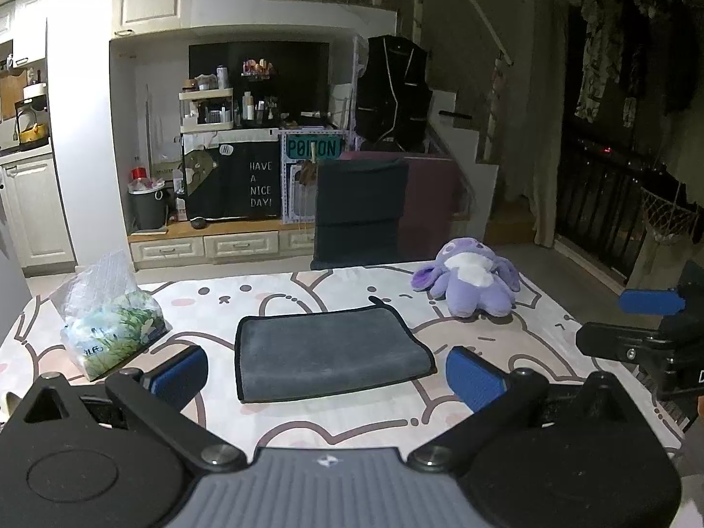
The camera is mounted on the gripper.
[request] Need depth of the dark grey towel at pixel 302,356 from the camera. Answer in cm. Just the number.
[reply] 55.7
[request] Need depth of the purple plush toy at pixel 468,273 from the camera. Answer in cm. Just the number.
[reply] 69.7
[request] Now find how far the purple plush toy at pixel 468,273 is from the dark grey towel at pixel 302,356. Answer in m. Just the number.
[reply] 0.377
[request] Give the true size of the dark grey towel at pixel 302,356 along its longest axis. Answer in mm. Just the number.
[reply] 302
